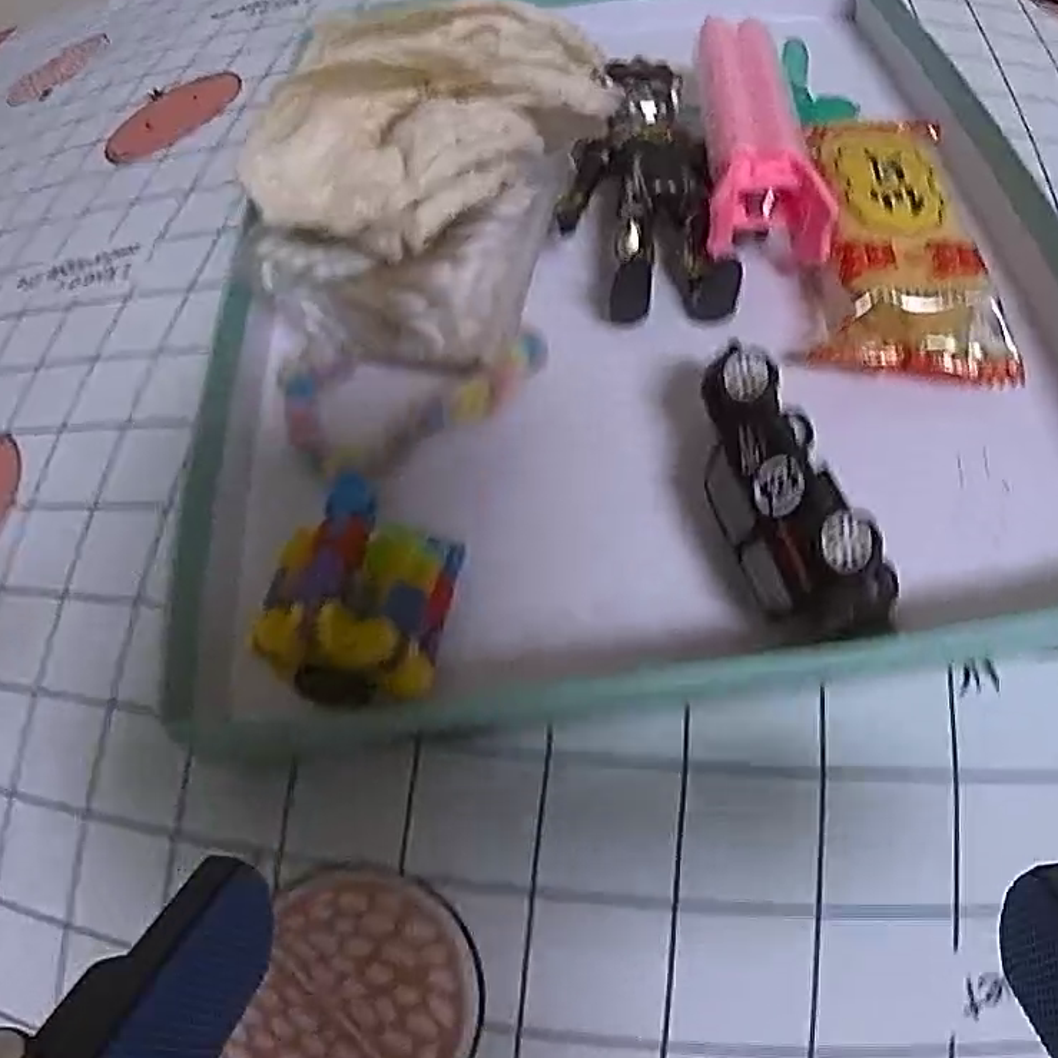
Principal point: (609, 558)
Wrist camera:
x, y, z in mm of the orange snack packet relative to the camera (x right, y down, z forward)?

(70, -79, 202)

Please state where the black toy car is relative to the camera as three numbers (x, y, z) in mm, using axes x right, y down, z forward.

(34, -11, 167)

